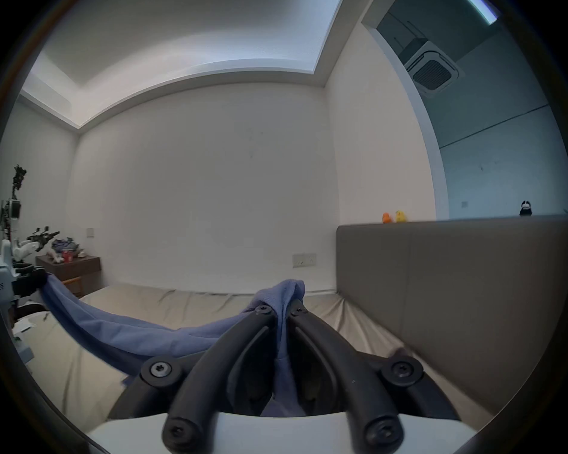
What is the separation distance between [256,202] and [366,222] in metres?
0.75

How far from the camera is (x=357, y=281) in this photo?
885 mm

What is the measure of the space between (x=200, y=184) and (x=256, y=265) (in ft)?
2.42

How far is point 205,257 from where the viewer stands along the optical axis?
3.765ft

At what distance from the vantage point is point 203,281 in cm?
113.9

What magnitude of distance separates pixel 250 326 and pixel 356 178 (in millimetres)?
1097

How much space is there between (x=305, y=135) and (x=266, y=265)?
107.7 cm

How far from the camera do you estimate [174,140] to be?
3.695 ft

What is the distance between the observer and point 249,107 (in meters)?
1.22

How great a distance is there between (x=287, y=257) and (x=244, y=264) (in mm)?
316

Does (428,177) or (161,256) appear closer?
(428,177)

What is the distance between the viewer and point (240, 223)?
46.71 inches

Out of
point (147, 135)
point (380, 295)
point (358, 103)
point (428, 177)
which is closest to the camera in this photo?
point (428, 177)

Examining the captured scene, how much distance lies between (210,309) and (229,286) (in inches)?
10.17

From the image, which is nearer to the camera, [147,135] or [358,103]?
[358,103]

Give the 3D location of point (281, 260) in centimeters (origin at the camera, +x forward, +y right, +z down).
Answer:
(121.3, -1.5, 23.9)

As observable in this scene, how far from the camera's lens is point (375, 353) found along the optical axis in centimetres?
47.9

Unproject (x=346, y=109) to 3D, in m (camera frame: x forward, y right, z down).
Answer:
(0.994, 0.458, -0.856)

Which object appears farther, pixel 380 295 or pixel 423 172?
pixel 380 295

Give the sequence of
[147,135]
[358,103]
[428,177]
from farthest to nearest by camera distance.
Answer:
1. [147,135]
2. [358,103]
3. [428,177]

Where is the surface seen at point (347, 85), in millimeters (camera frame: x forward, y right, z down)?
(906, 466, -1034)

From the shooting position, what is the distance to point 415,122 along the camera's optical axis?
1.506 feet

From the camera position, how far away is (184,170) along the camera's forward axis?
113.9 cm
